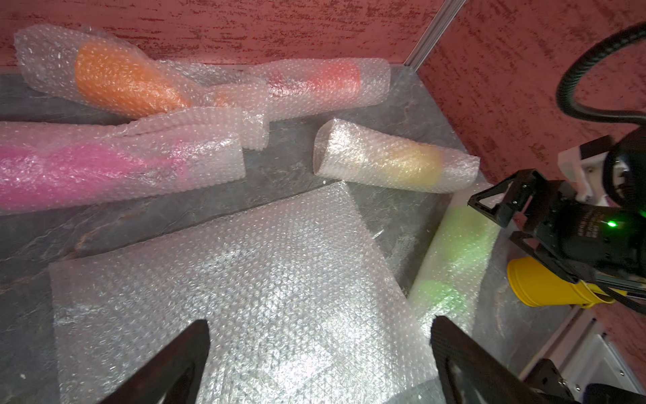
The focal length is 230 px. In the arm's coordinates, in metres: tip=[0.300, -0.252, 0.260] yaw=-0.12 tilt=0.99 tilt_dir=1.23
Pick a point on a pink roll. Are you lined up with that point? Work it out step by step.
Pink roll: pixel (87, 168)
Spot straight below the gripper: (262, 328)
Offset right in the image ≈ -0.211 m
Offset up in the image ≈ 0.147 m
Image right, in the arm's axes = (cos(yaw), sin(yaw)) = (cos(-0.12), sin(-0.12)) = (0.993, -0.120)
Image up, in the arm's axes = (-sin(yaw), cos(yaw)) = (0.120, 0.993)
Move = offset right * image right + offset up * image up = -0.211 * (0.993, -0.120) + 0.147 * (0.120, 0.993) = (-0.192, 0.171) m
New position = tip + move = (0.300, -0.252) + (-0.192, 0.171) = (0.108, -0.081) m
Distance to move = sqrt((-0.192)^2 + 0.171^2) = 0.257 m
Lined up (within 0.02 m)? 0.257 >= 0.02, so no
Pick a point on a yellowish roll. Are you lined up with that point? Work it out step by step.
Yellowish roll: pixel (394, 161)
Spot straight below the gripper: (262, 328)
Offset right in the image ≈ 0.197 m
Offset up in the image ≈ 0.246 m
Image right, in the arm's axes = (cos(yaw), sin(yaw)) = (cos(-0.12), sin(-0.12)) = (0.993, -0.120)
Image up, in the arm's axes = (-sin(yaw), cos(yaw)) = (0.120, 0.993)
Move = offset right * image right + offset up * image up = 0.197 * (0.993, -0.120) + 0.246 * (0.120, 0.993) = (0.225, 0.221) m
New position = tip + move = (0.300, -0.252) + (0.225, 0.221) = (0.525, -0.031) m
Distance to move = sqrt(0.225^2 + 0.221^2) = 0.315 m
Lined up (within 0.02 m)? 0.315 >= 0.02, so no
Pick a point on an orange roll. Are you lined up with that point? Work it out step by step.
Orange roll: pixel (121, 84)
Spot straight below the gripper: (262, 328)
Offset right in the image ≈ -0.220 m
Offset up in the image ≈ 0.270 m
Image right, in the arm's axes = (cos(yaw), sin(yaw)) = (cos(-0.12), sin(-0.12)) = (0.993, -0.120)
Image up, in the arm's axes = (-sin(yaw), cos(yaw)) = (0.120, 0.993)
Move = offset right * image right + offset up * image up = -0.220 * (0.993, -0.120) + 0.270 * (0.120, 0.993) = (-0.186, 0.295) m
New position = tip + move = (0.300, -0.252) + (-0.186, 0.295) = (0.114, 0.043) m
Distance to move = sqrt((-0.186)^2 + 0.295^2) = 0.349 m
Lined up (within 0.02 m)? 0.349 >= 0.02, so no
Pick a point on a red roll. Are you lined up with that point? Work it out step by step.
Red roll: pixel (314, 84)
Spot straight below the gripper: (262, 328)
Offset right in the image ≈ 0.045 m
Offset up in the image ≈ 0.371 m
Image right, in the arm's axes = (cos(yaw), sin(yaw)) = (cos(-0.12), sin(-0.12)) = (0.993, -0.120)
Image up, in the arm's axes = (-sin(yaw), cos(yaw)) = (0.120, 0.993)
Move = offset right * image right + offset up * image up = 0.045 * (0.993, -0.120) + 0.371 * (0.120, 0.993) = (0.089, 0.363) m
New position = tip + move = (0.300, -0.252) + (0.089, 0.363) = (0.389, 0.111) m
Distance to move = sqrt(0.089^2 + 0.363^2) = 0.374 m
Lined up (within 0.02 m)? 0.374 >= 0.02, so no
